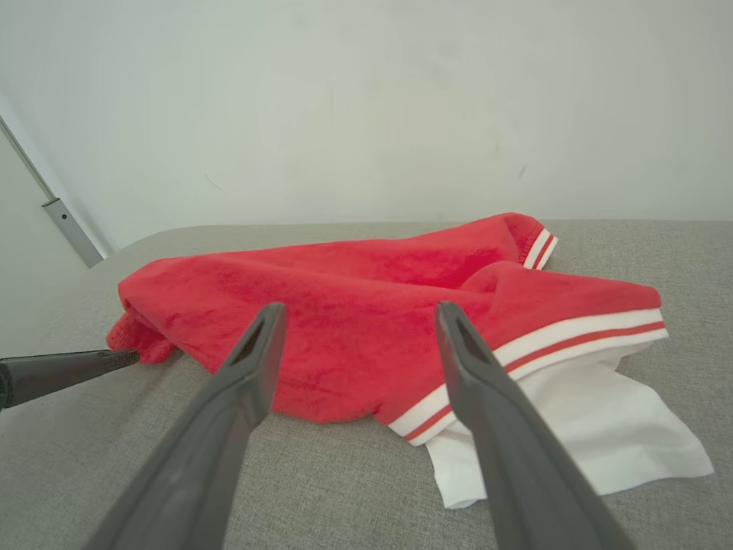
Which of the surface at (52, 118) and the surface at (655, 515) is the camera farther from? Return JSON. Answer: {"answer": "surface at (52, 118)"}
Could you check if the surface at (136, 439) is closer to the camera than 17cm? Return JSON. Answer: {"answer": false}
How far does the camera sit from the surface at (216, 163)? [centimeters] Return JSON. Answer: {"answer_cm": 70.3}
